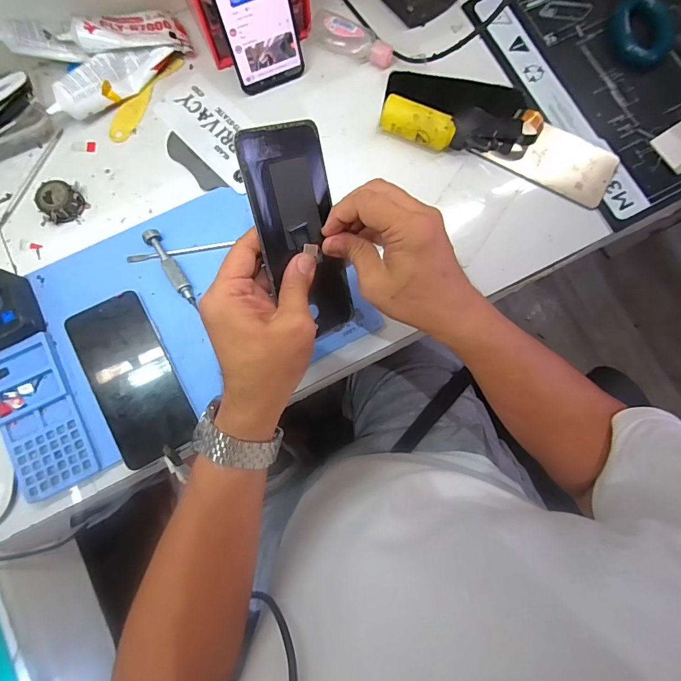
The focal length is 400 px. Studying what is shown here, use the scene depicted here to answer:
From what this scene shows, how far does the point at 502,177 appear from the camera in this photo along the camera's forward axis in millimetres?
446

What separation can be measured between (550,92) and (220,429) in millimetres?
513

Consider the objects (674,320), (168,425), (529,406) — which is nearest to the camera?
(529,406)

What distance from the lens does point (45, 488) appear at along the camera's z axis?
0.386 m

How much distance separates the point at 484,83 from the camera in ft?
1.558

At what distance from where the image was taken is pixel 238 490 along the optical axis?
0.299m

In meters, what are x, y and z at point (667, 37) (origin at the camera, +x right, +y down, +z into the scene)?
(0.379, -0.352, 0.459)

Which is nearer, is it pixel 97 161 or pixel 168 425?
pixel 168 425

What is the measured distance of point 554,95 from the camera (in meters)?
0.463

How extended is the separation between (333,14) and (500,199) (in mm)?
291

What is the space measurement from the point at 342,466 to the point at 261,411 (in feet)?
0.725

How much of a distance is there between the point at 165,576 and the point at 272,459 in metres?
0.109

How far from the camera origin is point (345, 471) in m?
0.460

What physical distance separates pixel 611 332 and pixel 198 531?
1264 millimetres

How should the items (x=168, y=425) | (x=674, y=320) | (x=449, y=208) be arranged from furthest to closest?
1. (x=674, y=320)
2. (x=449, y=208)
3. (x=168, y=425)

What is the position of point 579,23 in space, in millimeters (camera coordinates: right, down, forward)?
(293, -389, 486)

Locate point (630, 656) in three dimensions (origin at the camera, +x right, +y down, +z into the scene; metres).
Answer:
(0.125, 0.136, 0.176)

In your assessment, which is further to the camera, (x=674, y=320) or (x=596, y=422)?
(x=674, y=320)

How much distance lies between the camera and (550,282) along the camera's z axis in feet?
3.895

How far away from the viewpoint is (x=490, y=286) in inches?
16.81

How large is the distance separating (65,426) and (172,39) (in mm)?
434

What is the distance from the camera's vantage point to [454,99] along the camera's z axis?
46.1 centimetres

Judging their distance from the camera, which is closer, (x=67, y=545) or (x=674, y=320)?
(x=67, y=545)
